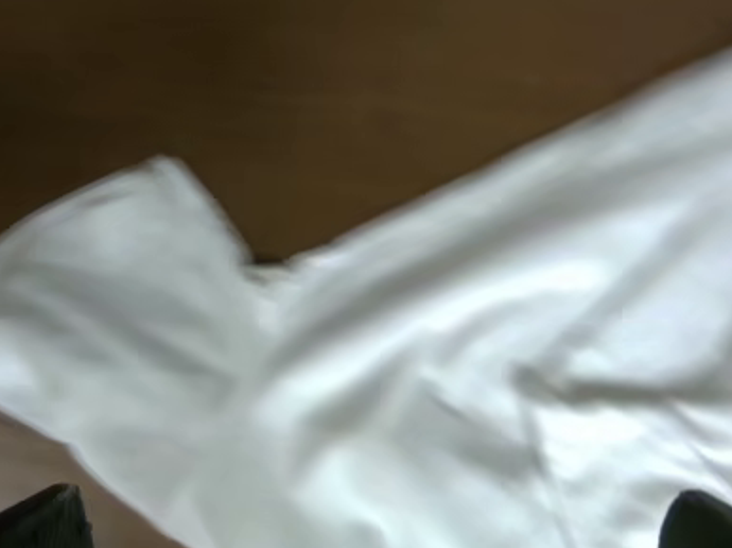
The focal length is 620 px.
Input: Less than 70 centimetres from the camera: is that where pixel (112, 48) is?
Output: Yes
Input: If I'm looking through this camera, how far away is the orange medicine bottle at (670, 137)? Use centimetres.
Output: No orange medicine bottle in view
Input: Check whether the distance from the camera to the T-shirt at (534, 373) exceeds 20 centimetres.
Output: Yes
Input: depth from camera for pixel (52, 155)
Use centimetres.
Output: 31.6
